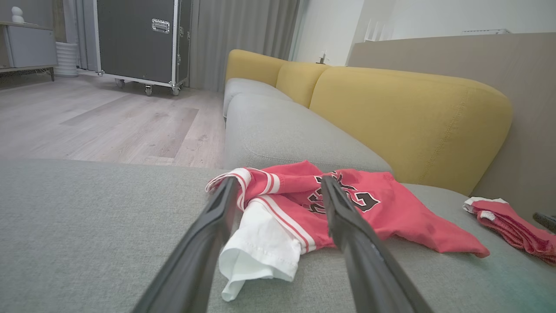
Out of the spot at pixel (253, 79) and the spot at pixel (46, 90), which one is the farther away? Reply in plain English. The spot at pixel (253, 79) is farther.
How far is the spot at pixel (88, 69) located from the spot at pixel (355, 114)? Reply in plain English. Roughly 3.67 m.
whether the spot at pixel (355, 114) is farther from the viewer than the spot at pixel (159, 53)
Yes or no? no
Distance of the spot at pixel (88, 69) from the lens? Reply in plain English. The camera is 2.85 m from the spot at pixel (88, 69).
